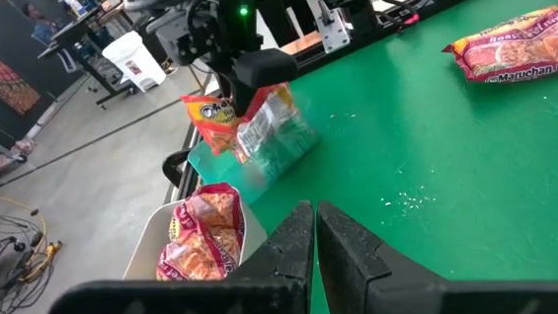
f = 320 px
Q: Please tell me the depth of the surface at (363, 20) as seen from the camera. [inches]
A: 22.7
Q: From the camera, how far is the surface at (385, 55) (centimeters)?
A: 54.6
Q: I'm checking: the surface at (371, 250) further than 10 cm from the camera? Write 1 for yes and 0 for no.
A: 0
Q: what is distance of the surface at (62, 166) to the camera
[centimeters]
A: 346.0
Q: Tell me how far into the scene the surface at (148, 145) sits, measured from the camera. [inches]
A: 110.9
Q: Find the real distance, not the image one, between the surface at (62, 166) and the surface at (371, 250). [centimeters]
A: 412.4
